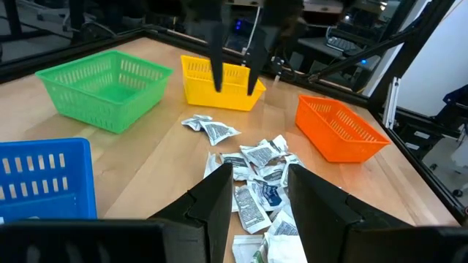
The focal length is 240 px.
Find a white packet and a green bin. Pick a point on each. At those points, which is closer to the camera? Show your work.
White packet: pixel (256, 221), depth ≈ 24.3 cm
Green bin: pixel (104, 88), depth ≈ 38.8 cm
Comparison: 24.3 < 38.8
Closer: white packet
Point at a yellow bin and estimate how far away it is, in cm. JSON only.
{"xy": [231, 98], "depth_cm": 43.7}
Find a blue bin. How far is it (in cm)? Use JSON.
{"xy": [46, 169], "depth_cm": 19.8}
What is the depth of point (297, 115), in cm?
47.8
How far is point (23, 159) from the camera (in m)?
0.187
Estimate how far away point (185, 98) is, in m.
0.441
